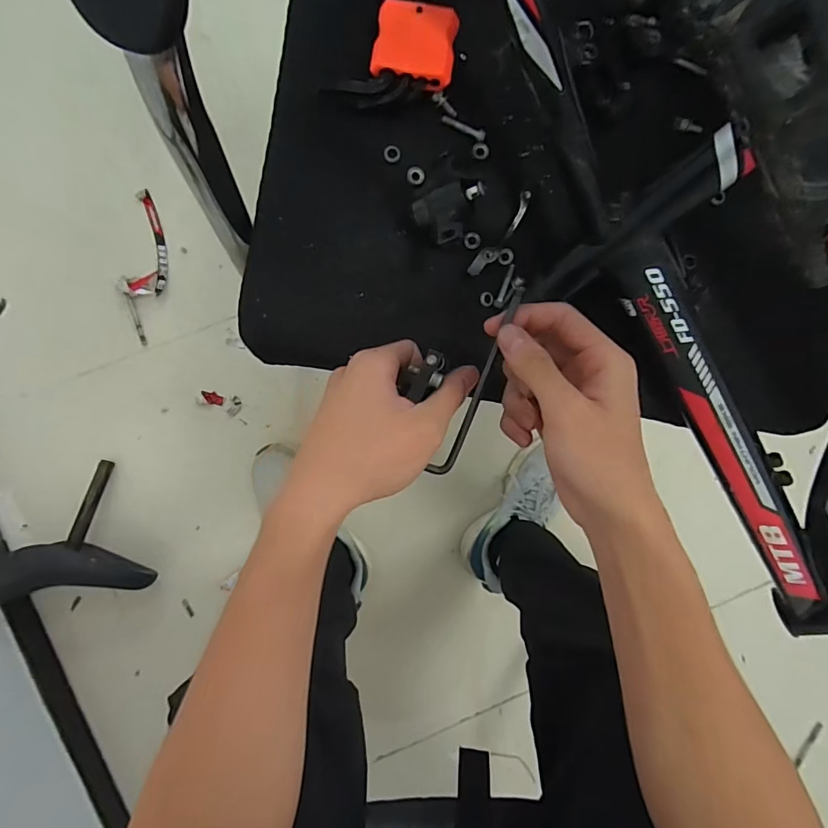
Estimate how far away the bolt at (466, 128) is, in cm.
33.5
